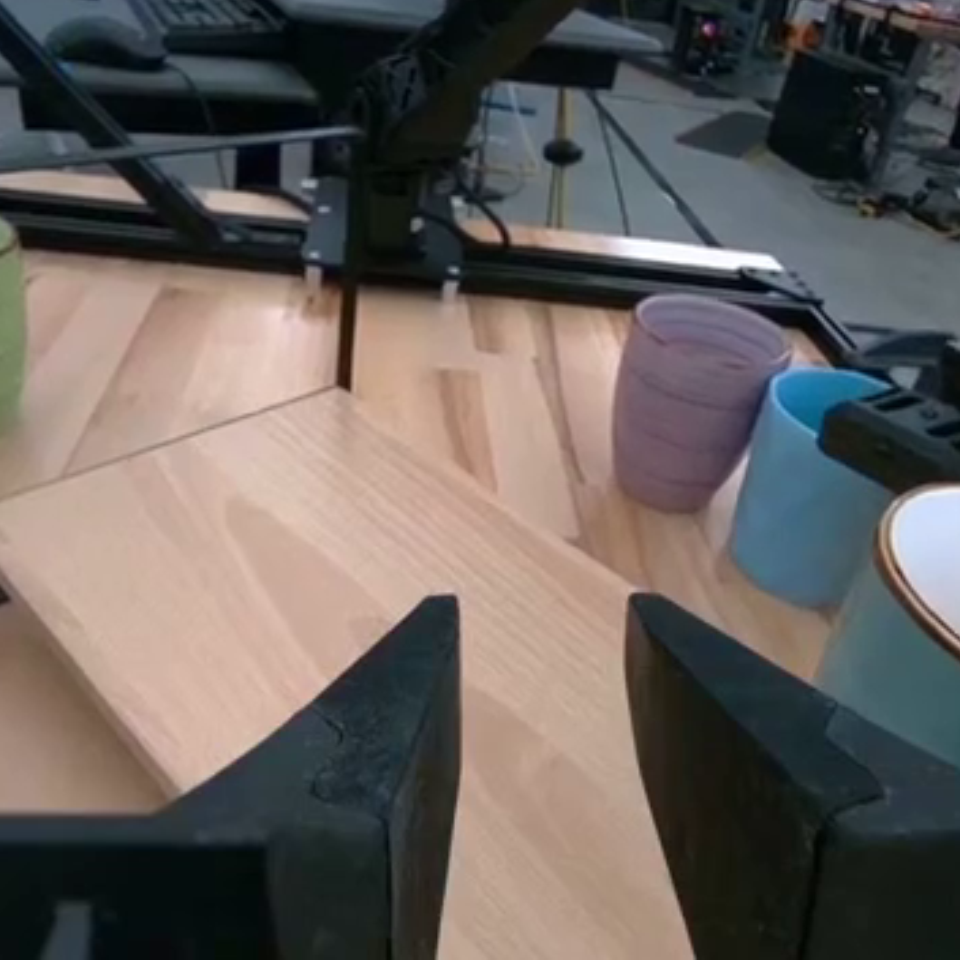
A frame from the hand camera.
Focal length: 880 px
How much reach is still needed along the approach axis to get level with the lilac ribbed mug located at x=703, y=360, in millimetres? 347 mm
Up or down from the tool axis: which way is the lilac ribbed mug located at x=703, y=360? Down
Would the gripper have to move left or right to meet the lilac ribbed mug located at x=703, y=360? Right
